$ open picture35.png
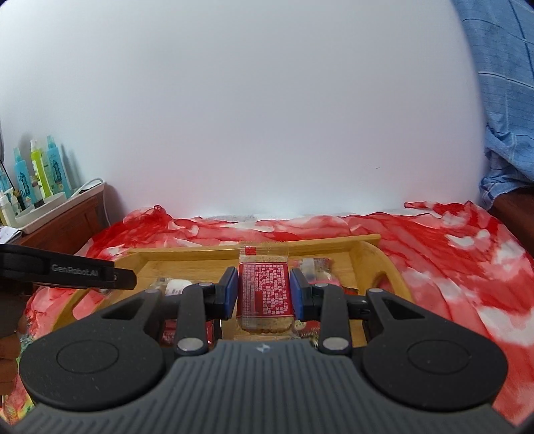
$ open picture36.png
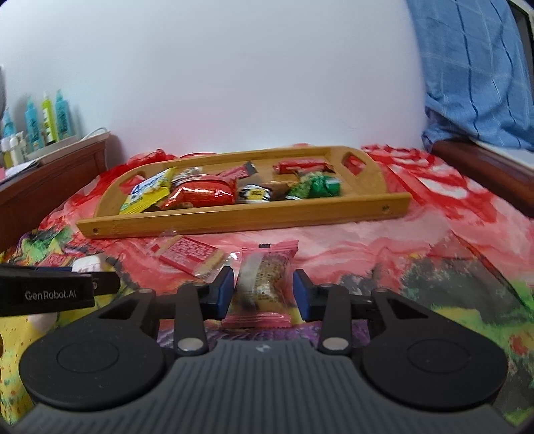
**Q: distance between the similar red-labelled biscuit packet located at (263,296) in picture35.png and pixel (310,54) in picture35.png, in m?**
0.443m

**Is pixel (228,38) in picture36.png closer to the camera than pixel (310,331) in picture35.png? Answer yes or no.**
no

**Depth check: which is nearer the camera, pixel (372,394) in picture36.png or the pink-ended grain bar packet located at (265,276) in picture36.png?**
pixel (372,394) in picture36.png

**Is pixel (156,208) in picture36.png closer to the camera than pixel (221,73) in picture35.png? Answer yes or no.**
yes

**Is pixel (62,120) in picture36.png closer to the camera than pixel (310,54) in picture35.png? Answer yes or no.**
no

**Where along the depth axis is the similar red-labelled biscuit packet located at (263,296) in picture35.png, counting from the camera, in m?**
0.129m

